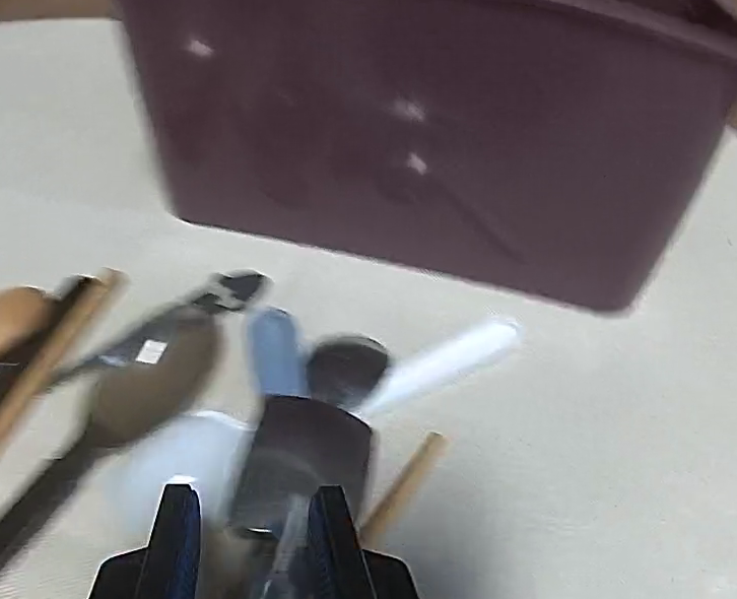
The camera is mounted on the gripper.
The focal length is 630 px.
what is distance between the spot at column 615, row 594 and the spot at column 112, row 39
I need it in mm. Use a full sentence.
The actual distance between the spot at column 615, row 594 and the spot at column 112, row 39 is close to 361 millimetres.
what is distance between the spot at column 626, row 36 and the spot at column 140, row 588
I need it in mm. Use a full sentence.
The actual distance between the spot at column 626, row 36 and the spot at column 140, row 588 is close to 151 millimetres.
what is distance between the spot at column 663, row 369 and the spot at column 225, row 41
I need it in mm. Use a full sentence.
The actual distance between the spot at column 663, row 369 and the spot at column 225, row 41 is close to 169 millimetres.
Let me know the depth of the spot at column 626, row 36. I need it in mm. Use a full sentence.
From the lens, the spot at column 626, row 36 is about 131 millimetres away.
Who's farther from the camera here, the spot at column 663, row 369 or the spot at column 615, row 594? Use a full sentence.
Of the spot at column 663, row 369 and the spot at column 615, row 594, the camera is farther from the spot at column 663, row 369.
Between the spot at column 112, row 39 and the spot at column 225, row 41, which is further from where the shot was taken? Use a full sentence.
Comparing the spot at column 225, row 41 with the spot at column 112, row 39, the object at greater depth is the spot at column 112, row 39.
Which object has the greater depth, the spot at column 369, row 412 or the spot at column 140, row 588? Use a full sentence.
Given the spot at column 369, row 412 and the spot at column 140, row 588, the farther one from the lens is the spot at column 369, row 412.
